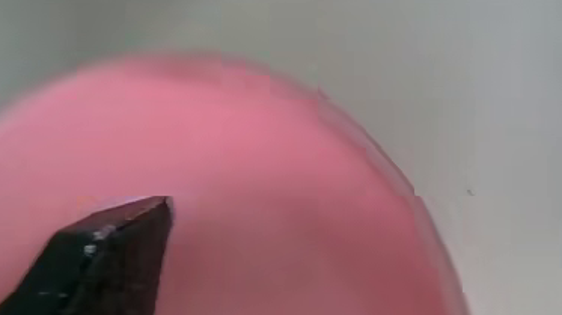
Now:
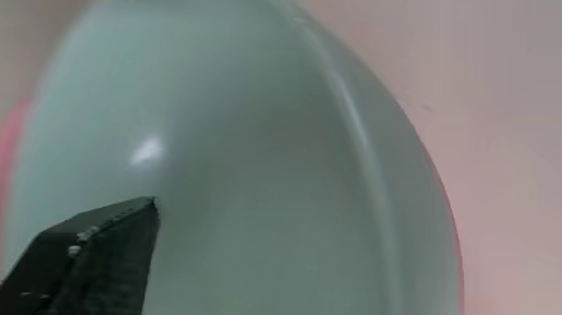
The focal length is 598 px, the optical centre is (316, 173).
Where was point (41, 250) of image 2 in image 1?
on the gripper
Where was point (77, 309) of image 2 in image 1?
on the gripper
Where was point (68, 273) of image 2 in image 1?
on the gripper
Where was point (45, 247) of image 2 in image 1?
on the gripper
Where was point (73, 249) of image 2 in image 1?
on the gripper
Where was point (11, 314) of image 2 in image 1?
on the gripper
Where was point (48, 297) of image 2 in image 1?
on the gripper
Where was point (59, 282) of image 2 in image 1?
on the gripper
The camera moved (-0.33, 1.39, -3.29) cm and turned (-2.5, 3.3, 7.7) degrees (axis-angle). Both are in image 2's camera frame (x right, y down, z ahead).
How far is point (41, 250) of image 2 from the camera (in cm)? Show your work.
Match in image 1: it moves with the camera, so can't triangulate
Depth ≈ 7.3 cm
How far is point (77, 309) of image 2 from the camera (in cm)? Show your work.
Match in image 1: it moves with the camera, so can't triangulate
Depth ≈ 6.9 cm
